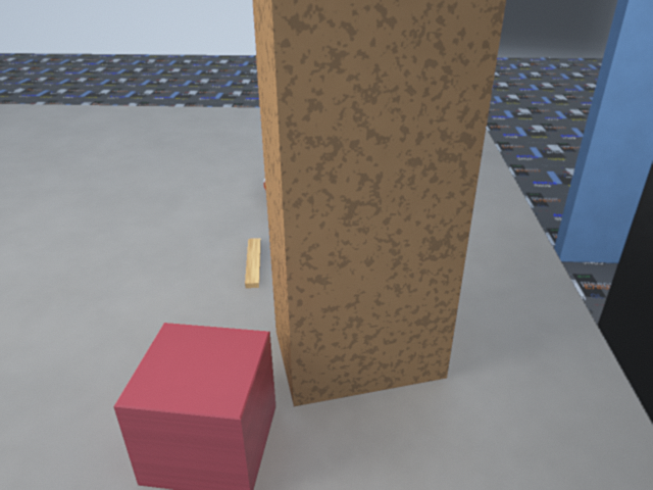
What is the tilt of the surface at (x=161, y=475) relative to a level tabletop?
90 deg.
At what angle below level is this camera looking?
32 deg.
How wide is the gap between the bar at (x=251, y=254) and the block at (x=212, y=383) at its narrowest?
109 millimetres.
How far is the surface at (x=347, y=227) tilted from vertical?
0 deg.
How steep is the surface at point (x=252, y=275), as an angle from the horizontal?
0 deg.
